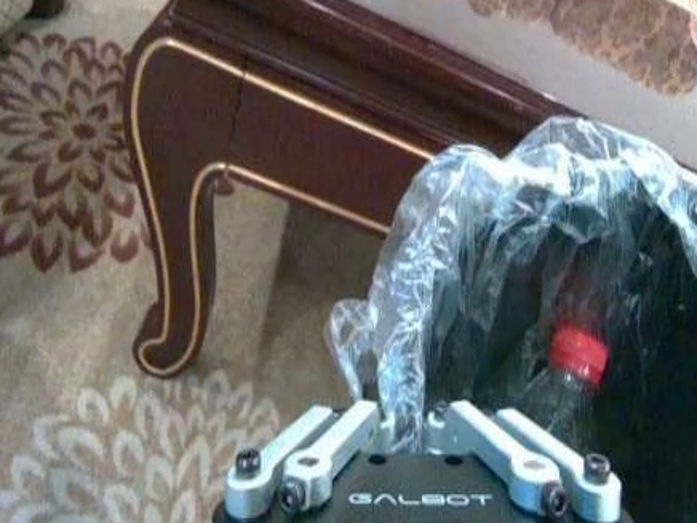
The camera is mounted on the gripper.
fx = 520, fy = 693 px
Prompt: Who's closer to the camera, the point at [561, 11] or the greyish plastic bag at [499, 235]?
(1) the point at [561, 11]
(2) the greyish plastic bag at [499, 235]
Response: (2) the greyish plastic bag at [499, 235]

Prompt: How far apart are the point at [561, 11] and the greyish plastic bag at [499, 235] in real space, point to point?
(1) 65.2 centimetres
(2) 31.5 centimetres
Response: (1) 65.2 centimetres

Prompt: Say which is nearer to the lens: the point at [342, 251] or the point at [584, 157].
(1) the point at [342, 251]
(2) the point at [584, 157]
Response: (2) the point at [584, 157]

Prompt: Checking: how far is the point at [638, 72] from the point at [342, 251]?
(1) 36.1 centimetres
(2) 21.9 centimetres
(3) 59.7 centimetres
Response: (3) 59.7 centimetres

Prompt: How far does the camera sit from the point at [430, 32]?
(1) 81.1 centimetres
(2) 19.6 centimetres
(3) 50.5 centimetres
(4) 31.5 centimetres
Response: (3) 50.5 centimetres

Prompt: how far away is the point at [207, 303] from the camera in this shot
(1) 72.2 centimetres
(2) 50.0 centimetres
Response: (1) 72.2 centimetres

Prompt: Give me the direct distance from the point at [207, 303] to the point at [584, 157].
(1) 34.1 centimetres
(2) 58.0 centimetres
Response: (2) 58.0 centimetres

